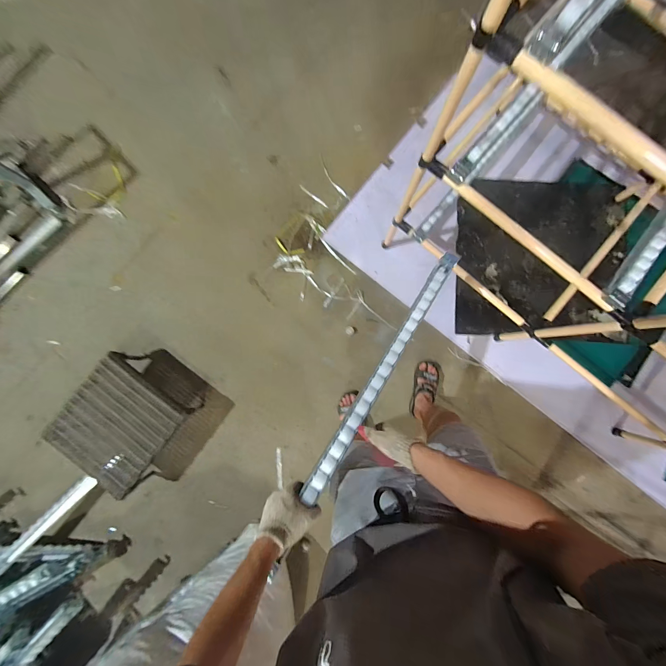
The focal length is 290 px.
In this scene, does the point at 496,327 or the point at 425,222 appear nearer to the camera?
the point at 425,222

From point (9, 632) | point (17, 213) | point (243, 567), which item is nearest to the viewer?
point (243, 567)

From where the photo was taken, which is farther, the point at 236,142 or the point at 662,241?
the point at 236,142

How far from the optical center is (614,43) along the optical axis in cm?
151.3

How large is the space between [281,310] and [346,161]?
79.9cm

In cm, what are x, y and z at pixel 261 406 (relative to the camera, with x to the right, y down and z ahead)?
(-33.6, 34.8, 138.3)

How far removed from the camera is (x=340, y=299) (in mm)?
1387

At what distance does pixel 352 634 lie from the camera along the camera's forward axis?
0.874 ft

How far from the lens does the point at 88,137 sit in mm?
1352

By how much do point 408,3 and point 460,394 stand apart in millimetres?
1996

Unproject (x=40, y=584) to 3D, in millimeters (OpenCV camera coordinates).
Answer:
(-1166, 1001, 1170)

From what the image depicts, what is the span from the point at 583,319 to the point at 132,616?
90.17 inches

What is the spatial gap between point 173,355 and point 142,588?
3.391ft

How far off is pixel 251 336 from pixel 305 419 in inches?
18.33

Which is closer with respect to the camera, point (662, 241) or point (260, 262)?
point (662, 241)

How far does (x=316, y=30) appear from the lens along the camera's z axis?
1.51 meters

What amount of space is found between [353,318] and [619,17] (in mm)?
1975

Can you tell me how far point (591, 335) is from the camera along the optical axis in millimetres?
1288

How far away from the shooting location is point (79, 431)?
1196 mm

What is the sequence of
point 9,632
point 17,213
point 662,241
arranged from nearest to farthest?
point 662,241
point 9,632
point 17,213

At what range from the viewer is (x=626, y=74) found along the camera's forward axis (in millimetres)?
1546

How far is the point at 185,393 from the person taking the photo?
1348 mm

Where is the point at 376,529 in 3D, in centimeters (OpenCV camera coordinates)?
(6.6, 29.9, 44.6)
